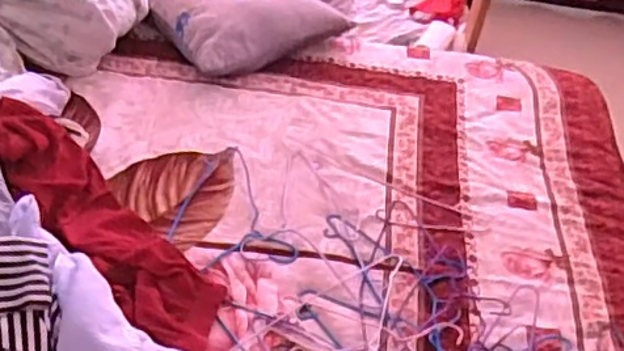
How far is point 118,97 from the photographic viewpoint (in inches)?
63.39

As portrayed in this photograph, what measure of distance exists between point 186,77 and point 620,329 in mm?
1040

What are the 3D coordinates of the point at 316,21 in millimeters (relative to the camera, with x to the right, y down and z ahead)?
(10, -368, 1794)

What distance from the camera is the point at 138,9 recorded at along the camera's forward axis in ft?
5.61

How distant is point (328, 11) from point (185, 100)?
0.44 metres

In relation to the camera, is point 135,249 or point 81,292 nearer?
point 81,292

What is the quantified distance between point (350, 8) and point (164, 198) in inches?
38.44

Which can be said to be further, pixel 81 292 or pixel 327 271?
pixel 327 271

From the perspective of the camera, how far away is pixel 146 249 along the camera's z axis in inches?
48.28

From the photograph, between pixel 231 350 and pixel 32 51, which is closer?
pixel 231 350

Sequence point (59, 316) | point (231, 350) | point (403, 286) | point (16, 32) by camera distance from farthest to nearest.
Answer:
point (16, 32) → point (403, 286) → point (231, 350) → point (59, 316)

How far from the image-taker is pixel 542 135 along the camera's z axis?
1.72m

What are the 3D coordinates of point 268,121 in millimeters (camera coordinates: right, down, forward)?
(-95, -117, 1598)

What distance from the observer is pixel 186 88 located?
1681mm

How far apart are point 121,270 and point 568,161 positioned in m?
1.00

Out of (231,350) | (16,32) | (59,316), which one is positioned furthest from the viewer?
(16,32)

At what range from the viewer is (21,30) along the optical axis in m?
1.54

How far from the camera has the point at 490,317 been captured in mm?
1251

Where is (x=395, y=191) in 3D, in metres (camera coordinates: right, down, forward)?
(0.166, 0.033, 1.492)

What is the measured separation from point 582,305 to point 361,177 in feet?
1.57

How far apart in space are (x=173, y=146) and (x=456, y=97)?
688 mm

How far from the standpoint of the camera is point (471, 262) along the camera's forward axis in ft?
4.48

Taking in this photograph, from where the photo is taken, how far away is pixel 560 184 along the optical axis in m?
1.58
